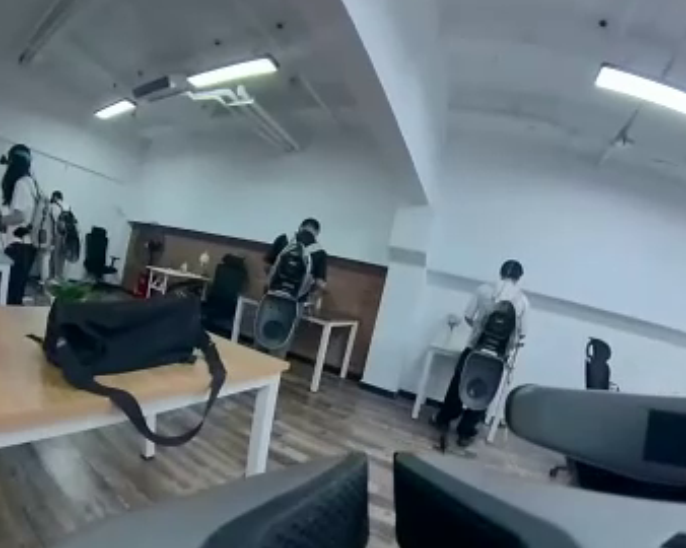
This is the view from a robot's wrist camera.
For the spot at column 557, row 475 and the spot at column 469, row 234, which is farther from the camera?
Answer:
spot at column 469, row 234
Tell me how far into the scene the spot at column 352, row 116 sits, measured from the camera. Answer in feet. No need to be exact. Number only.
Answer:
12
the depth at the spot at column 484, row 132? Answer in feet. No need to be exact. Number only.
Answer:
10
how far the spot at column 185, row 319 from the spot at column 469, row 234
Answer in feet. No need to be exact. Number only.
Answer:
9
